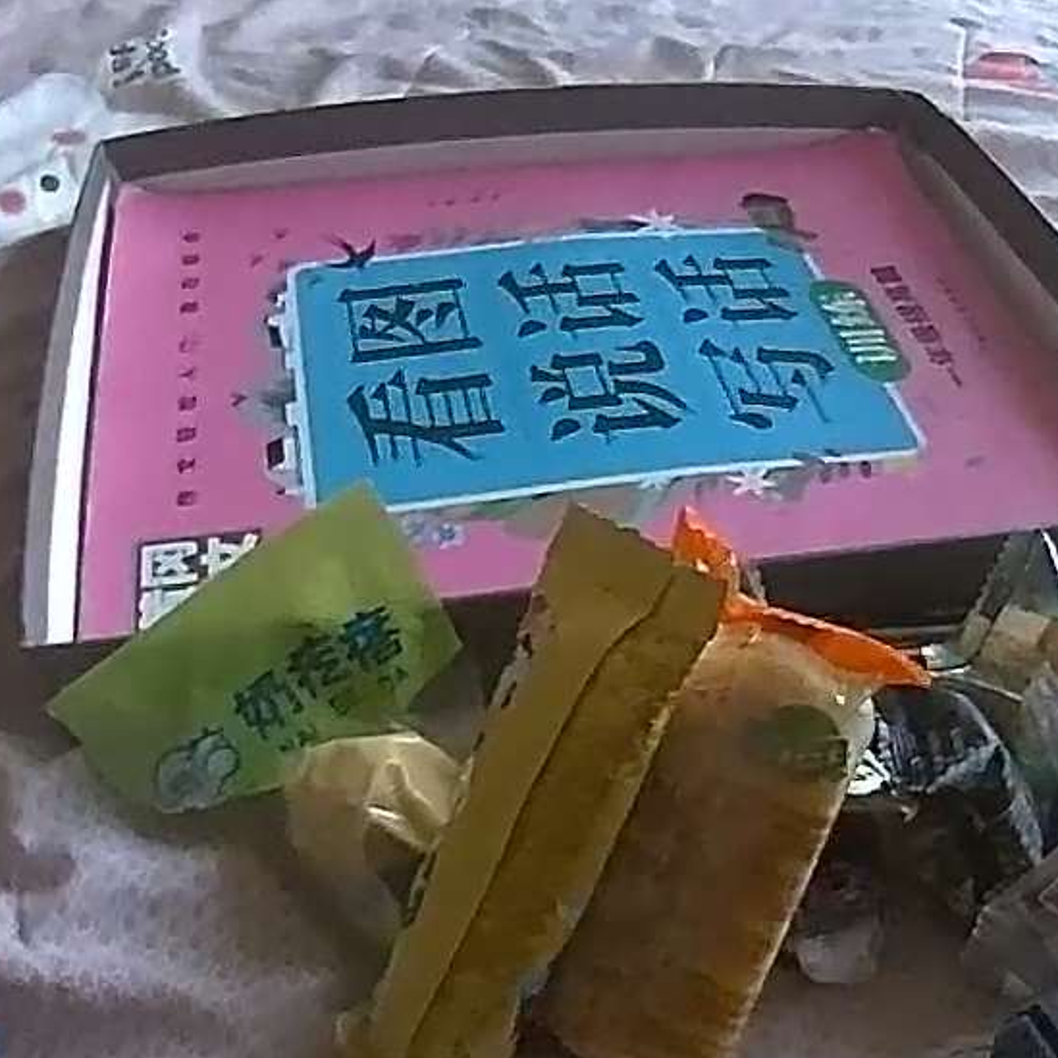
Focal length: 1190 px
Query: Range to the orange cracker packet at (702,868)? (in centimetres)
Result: About 19.3 centimetres.
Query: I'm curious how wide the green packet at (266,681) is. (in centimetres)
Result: About 4.0 centimetres.
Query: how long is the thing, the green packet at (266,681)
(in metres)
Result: About 0.077 metres.
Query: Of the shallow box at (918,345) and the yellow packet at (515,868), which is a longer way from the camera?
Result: The shallow box.
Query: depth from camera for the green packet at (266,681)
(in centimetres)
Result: About 23.3 centimetres.
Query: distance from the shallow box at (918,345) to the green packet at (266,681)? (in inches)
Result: About 9.1 inches.
